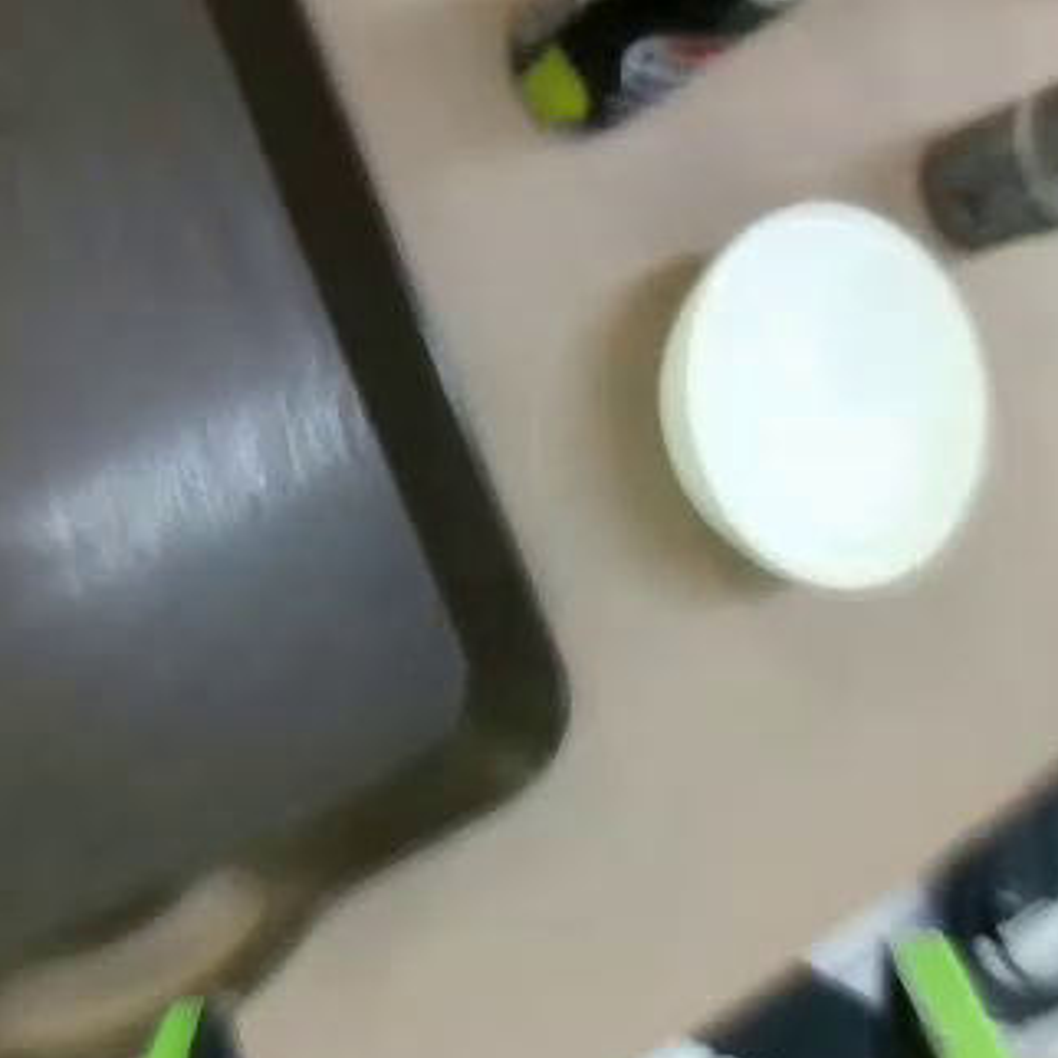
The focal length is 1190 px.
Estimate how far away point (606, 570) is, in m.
0.37
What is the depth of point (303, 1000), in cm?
33.8
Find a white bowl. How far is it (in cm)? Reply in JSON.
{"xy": [819, 399], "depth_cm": 36.4}
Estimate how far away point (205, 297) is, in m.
0.32
